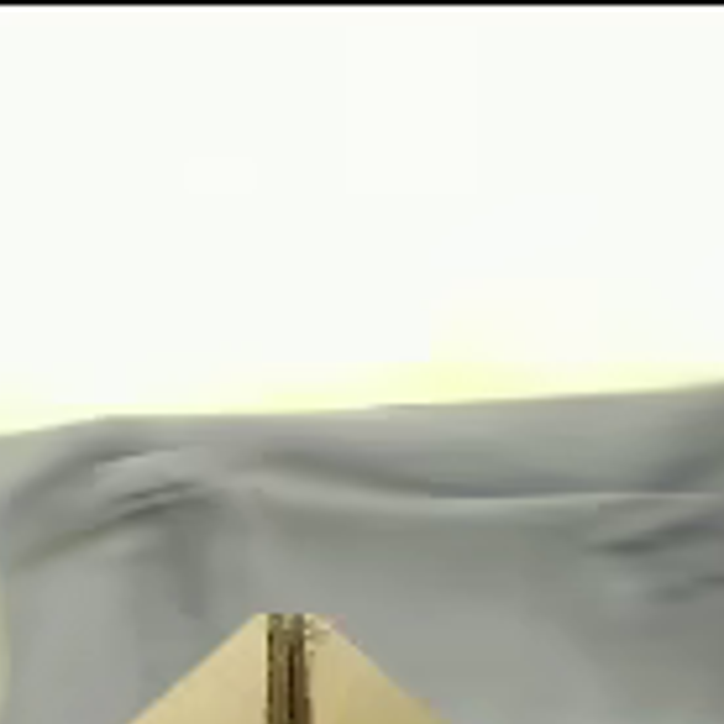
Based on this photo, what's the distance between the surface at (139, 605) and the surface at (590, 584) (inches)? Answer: 7.1 inches.
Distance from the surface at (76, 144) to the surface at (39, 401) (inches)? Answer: 3.5 inches.
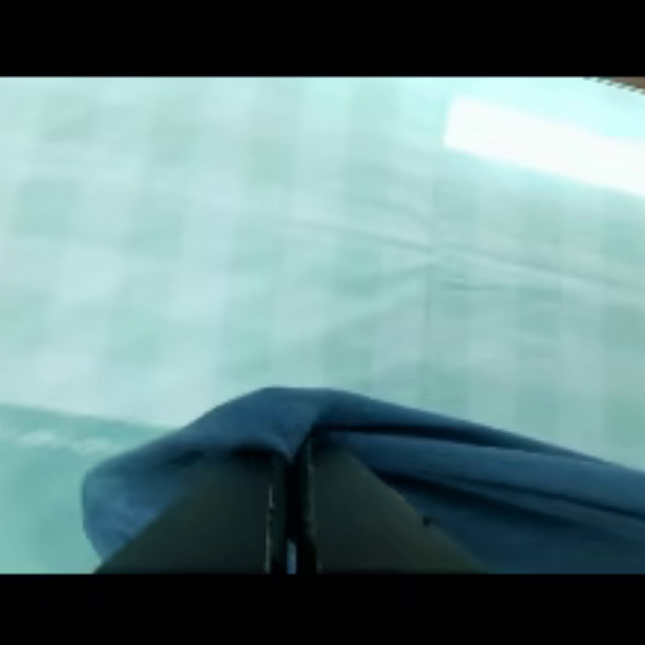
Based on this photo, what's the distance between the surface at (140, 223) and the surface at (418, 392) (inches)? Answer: 9.4 inches.
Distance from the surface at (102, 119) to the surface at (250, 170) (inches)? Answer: 4.6 inches.
